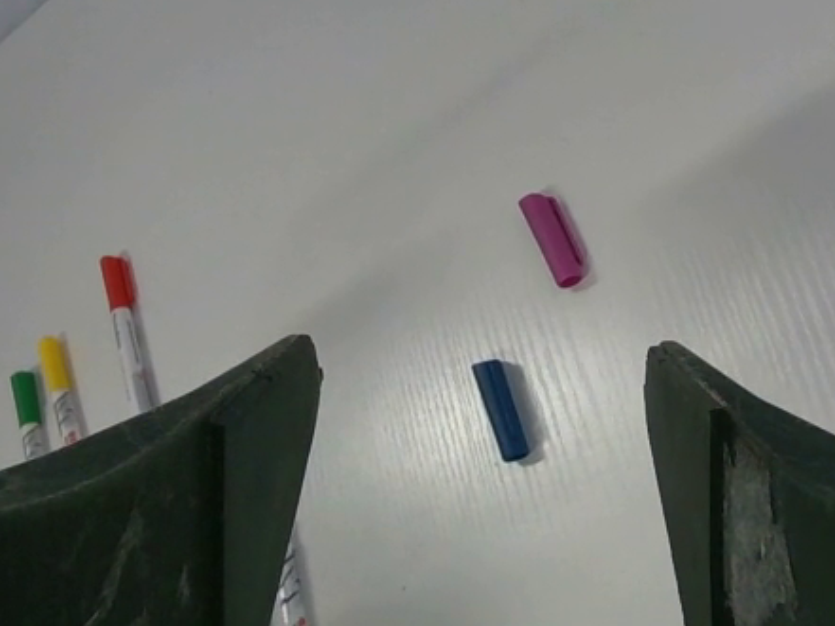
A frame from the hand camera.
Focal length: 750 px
How far left/right must the TCP travel to sit in line with the blue cap near (489, 373) in centimetres? Digits only. Use signs: + is right.
-0.5

Pick whichever of the pen near (52, 360) and the purple cap near (561, 250) is closer to the fingertips.
purple cap

How deep is the blue cap near (489, 373) relative to the fingertips, in the gripper's pointing direction in centimetres? Digits only.
7.1

